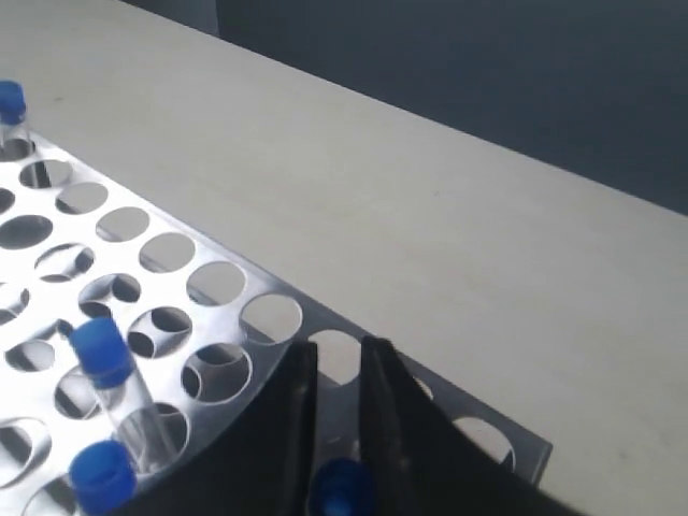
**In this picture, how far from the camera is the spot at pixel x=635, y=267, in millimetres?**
Looks like 349 millimetres.

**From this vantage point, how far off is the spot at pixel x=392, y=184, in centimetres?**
About 40.2 centimetres from the camera.

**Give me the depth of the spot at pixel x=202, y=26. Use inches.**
Roughly 42.7 inches from the viewpoint.

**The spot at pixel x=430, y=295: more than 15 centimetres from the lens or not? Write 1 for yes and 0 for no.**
1

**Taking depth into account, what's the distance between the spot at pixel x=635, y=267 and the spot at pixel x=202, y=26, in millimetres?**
The distance is about 982 millimetres.

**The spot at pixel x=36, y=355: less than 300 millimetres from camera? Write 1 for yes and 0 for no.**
1

